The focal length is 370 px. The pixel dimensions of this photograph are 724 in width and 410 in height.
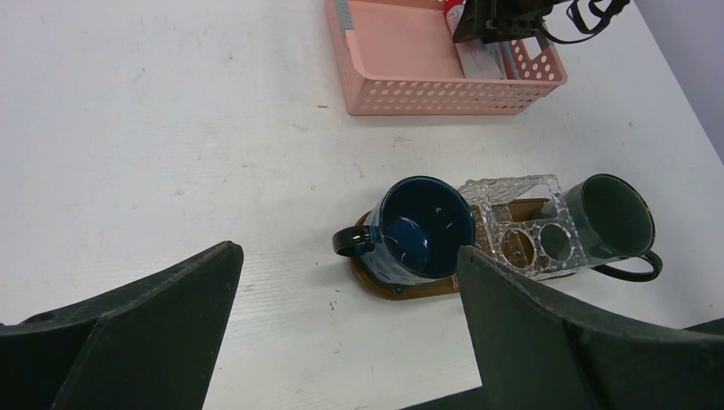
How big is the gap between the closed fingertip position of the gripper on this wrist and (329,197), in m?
0.270

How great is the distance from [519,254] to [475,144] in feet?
0.707

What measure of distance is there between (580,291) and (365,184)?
0.309 m

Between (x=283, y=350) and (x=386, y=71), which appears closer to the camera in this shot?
(x=283, y=350)

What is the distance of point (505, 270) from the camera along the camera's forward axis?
0.363ft

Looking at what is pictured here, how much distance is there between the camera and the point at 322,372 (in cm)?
35.1

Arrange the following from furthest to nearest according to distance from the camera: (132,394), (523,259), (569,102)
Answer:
(569,102), (523,259), (132,394)

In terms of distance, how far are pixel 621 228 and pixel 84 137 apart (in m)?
0.568

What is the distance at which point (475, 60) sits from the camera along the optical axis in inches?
20.75

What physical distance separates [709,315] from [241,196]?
2.136 feet

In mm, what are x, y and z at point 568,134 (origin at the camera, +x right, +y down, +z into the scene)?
(319, -115, 562)

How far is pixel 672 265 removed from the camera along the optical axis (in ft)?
1.738

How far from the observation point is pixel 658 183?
58.3cm

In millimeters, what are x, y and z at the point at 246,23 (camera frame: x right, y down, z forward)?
(-144, -236, 466)

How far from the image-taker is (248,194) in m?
0.391

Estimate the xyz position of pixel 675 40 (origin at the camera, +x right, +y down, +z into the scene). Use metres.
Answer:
(0.623, -0.333, 0.720)

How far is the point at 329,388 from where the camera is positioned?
34.8cm

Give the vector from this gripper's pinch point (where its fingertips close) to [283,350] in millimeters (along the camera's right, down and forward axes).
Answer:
(-67, 116, 199)

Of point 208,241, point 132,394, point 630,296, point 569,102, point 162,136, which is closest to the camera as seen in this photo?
point 132,394

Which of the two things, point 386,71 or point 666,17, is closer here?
point 386,71

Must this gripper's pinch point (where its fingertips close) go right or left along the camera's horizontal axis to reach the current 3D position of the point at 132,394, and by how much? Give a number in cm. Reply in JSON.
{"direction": "left", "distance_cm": 4.5}

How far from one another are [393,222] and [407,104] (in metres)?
0.163

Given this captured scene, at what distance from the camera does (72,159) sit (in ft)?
1.161

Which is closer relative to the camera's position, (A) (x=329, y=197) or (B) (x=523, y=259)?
(B) (x=523, y=259)

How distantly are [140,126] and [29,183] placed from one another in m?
0.108

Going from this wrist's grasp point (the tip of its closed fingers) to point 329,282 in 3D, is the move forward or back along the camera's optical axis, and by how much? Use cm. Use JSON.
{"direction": "forward", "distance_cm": 23.3}

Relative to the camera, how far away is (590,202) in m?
0.411
